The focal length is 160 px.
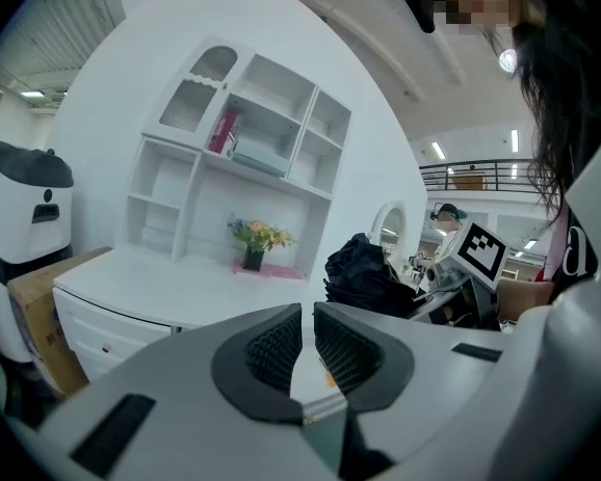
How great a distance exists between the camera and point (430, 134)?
344.3 centimetres

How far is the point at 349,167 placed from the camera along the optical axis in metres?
1.146

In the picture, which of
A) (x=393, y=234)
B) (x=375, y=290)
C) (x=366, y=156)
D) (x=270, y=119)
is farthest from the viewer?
(x=393, y=234)

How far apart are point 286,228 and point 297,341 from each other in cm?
94.0

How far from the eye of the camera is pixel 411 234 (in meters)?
1.828

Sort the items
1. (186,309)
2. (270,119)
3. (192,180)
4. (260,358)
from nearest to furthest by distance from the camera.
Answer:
(260,358), (186,309), (192,180), (270,119)

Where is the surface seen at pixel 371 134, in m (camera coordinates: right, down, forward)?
(0.666, -0.986, 1.200)

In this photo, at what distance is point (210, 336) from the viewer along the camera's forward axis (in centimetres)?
6.6

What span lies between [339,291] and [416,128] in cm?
620.6

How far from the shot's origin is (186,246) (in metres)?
0.753

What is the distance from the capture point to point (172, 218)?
72.9 centimetres

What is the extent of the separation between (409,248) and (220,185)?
2222 mm

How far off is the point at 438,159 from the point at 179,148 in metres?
6.884

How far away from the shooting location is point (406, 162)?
60.50 inches

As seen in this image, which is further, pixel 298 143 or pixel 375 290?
pixel 298 143

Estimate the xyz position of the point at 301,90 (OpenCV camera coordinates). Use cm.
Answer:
(-0.3, -93.7, 74.1)

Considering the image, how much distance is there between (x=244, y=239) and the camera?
0.779m

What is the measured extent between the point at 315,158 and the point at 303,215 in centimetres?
42.2

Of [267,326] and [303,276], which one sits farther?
[303,276]

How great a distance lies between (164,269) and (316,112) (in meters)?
1.270

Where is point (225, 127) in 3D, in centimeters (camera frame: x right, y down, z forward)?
(-37.1, -54.4, 61.1)

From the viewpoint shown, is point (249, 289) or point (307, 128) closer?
point (249, 289)

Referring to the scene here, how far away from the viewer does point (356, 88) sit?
1030mm
